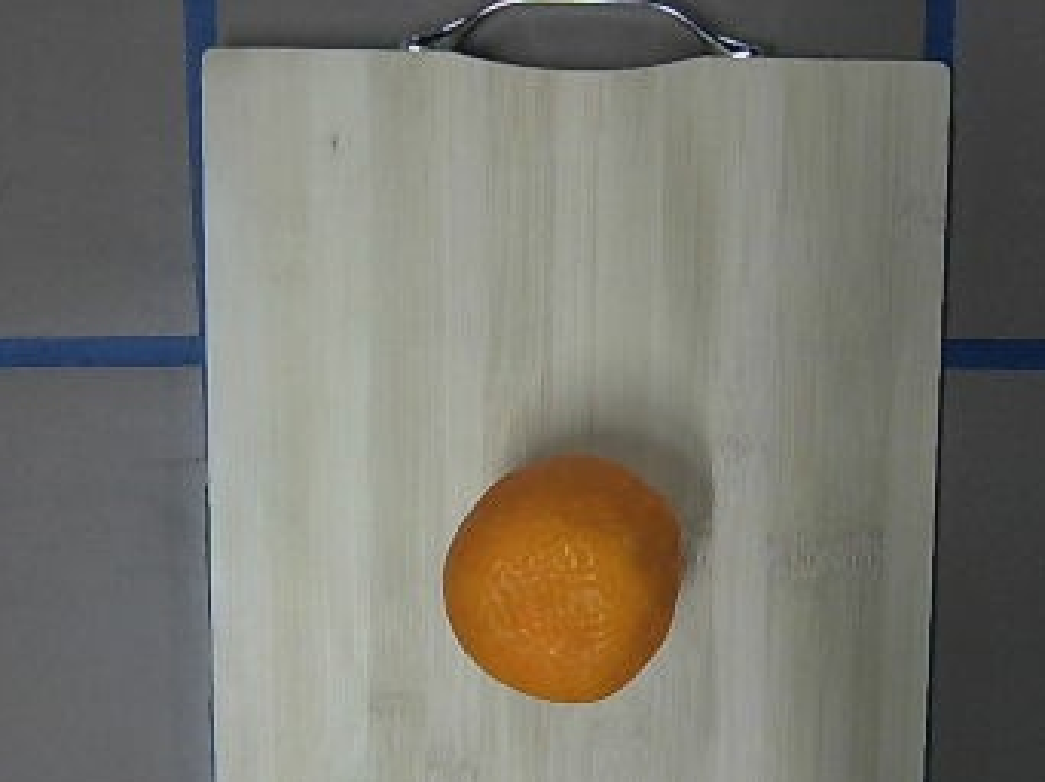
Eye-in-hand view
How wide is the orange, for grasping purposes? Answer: 68 mm.
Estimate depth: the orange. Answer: 407 mm.
